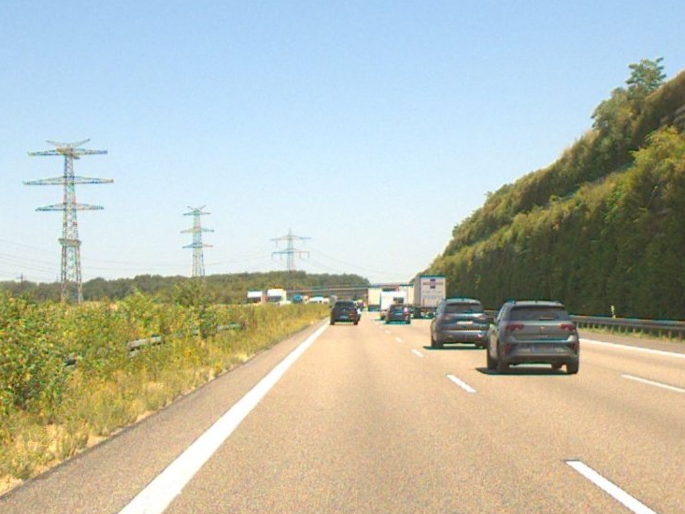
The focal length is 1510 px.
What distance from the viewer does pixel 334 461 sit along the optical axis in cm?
1468

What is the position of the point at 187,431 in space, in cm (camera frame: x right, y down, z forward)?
(-183, 196, 1779)

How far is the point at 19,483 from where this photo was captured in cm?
1260

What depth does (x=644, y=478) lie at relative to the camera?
519 inches

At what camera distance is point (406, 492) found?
12.2 metres

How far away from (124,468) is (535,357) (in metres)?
18.6

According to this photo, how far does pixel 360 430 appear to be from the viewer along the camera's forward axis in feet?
59.3

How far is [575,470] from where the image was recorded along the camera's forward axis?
13.8 metres

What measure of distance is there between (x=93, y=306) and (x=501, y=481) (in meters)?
14.1

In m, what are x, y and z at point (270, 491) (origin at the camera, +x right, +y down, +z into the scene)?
(-0.59, 1.82, 12.29)

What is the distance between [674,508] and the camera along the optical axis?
11.2 m

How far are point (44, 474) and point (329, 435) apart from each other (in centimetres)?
470

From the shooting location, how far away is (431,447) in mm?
16013

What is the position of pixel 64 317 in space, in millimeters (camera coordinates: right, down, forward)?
(-4471, 932, 24328)

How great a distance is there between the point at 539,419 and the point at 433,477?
7.04 m

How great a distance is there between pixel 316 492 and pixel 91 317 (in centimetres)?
1366

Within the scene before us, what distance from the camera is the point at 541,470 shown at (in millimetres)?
13881

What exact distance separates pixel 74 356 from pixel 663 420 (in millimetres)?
8947
